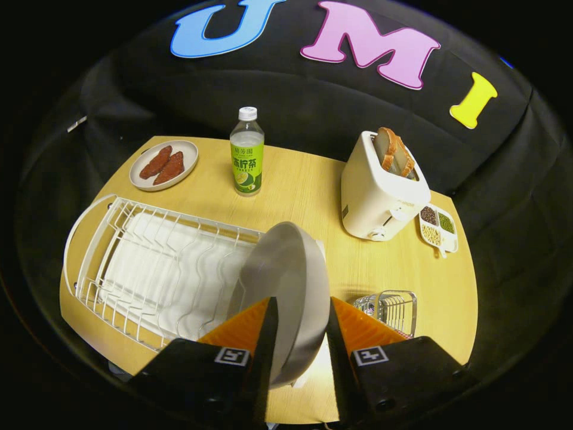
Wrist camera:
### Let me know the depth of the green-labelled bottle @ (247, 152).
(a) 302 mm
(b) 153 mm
(a)

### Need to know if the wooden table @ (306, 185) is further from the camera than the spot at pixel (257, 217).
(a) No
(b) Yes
(b)

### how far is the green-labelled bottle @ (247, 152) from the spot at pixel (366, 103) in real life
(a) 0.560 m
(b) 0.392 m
(b)

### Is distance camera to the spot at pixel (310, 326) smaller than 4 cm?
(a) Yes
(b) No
(b)

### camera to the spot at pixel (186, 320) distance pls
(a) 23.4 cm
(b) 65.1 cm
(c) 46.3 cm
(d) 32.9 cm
(a)

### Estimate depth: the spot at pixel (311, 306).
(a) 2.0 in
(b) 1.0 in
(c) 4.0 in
(c)

